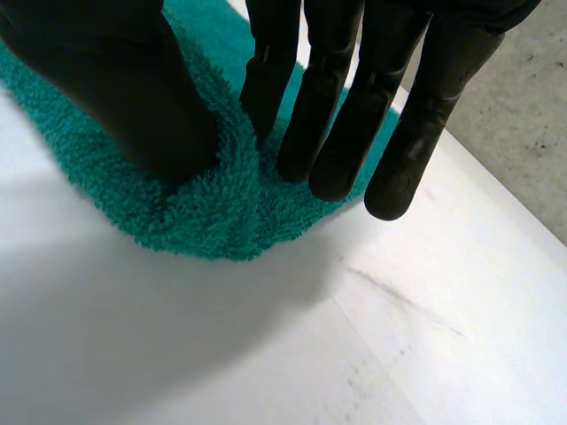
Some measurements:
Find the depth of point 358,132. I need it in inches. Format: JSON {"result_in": 4.8}
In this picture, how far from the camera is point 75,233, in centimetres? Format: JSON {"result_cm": 10.6}
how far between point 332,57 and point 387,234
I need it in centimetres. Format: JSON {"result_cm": 12.2}
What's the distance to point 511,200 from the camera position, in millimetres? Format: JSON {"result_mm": 517}
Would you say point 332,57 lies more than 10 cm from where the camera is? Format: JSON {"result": true}
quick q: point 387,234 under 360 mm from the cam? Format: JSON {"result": true}
